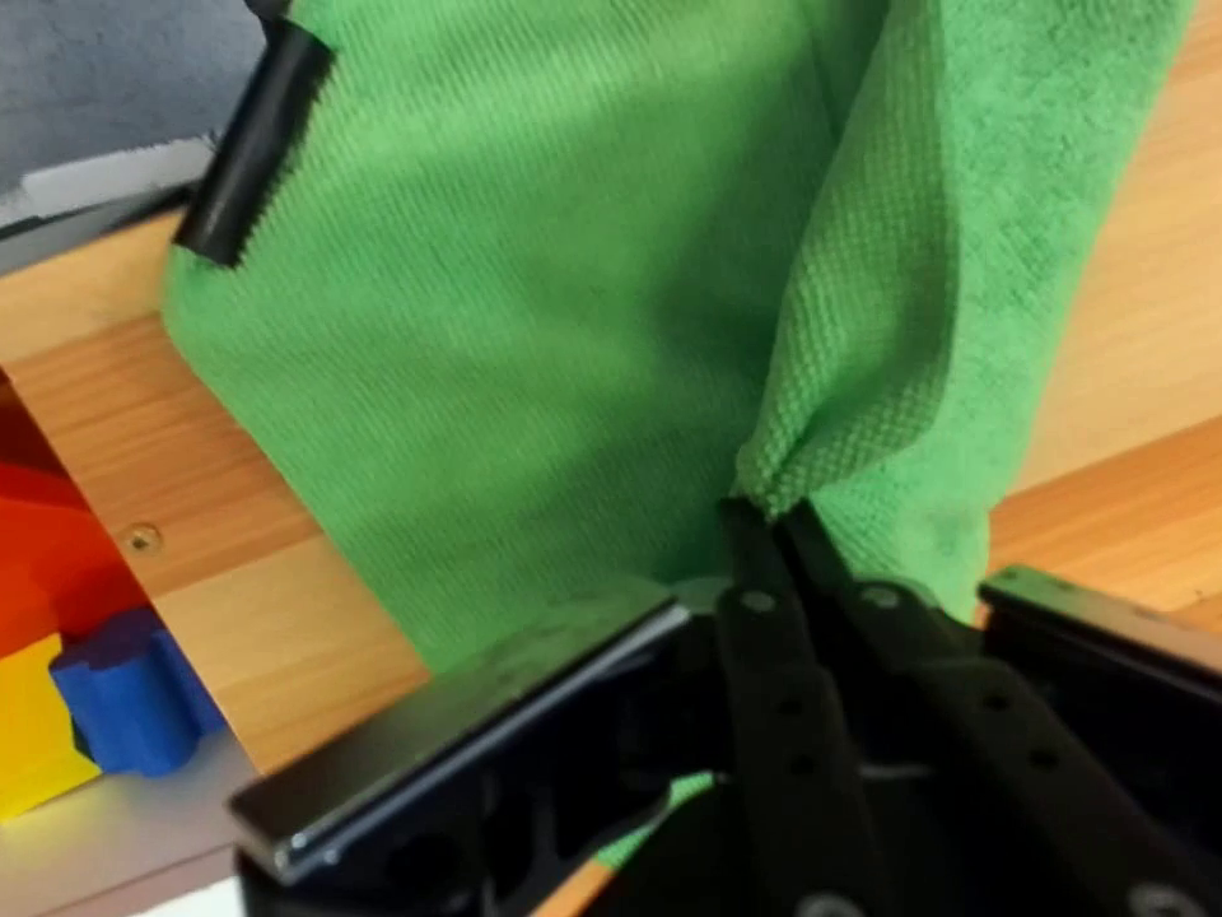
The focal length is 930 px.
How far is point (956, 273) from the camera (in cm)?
16.1
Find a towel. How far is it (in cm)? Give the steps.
Pixel: (666, 250)
Endpoints: (171, 335), (1058, 335)
Apparent size = 1058 - 171 = 887 px
Real size ≈ 18.1 cm
Distance = focal length * real size / apparent size = 930 * 18.1 / 887 = 19.0 cm
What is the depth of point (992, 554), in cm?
26.2
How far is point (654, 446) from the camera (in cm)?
21.1
